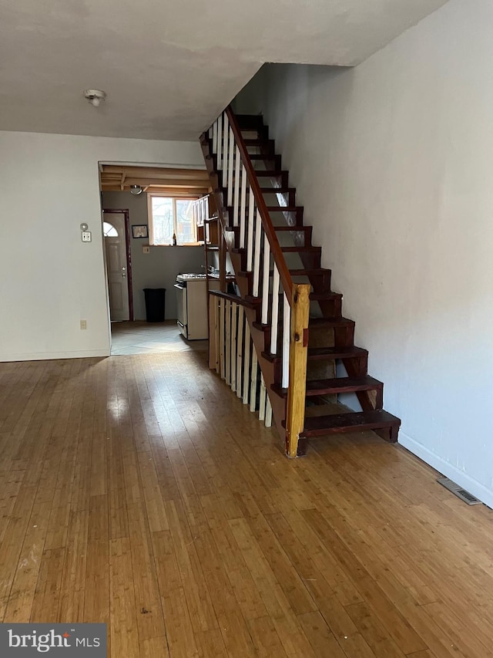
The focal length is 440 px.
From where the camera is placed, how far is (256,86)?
5.41 meters

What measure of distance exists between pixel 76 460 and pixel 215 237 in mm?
4824

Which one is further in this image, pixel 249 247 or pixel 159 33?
pixel 249 247

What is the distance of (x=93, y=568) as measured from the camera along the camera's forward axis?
1.79 metres

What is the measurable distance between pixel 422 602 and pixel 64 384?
11.6ft

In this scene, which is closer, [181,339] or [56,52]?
[56,52]

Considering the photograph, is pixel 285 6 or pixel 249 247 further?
pixel 249 247

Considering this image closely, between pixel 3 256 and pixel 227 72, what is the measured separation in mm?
3277

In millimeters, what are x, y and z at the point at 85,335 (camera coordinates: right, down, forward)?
(-1917, 73, 5281)

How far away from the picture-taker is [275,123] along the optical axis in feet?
16.0

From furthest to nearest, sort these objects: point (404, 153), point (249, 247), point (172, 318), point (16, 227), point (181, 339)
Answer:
point (172, 318)
point (181, 339)
point (16, 227)
point (249, 247)
point (404, 153)

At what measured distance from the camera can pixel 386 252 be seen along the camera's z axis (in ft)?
9.70

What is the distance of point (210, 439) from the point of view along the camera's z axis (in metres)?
2.99

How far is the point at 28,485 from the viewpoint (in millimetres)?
2434

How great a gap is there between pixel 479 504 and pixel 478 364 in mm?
701

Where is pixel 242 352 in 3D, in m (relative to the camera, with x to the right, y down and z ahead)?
(-0.04, 0.20, 3.84)

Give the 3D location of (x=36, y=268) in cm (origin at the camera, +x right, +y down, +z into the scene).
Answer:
(-237, -68, 502)

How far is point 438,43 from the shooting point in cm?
239

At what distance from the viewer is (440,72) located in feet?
7.83

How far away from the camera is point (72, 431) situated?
3.14 meters

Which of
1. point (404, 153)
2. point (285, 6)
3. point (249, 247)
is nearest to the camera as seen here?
point (285, 6)

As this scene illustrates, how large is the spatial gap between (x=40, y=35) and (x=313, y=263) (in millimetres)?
2519

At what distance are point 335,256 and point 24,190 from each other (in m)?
3.49
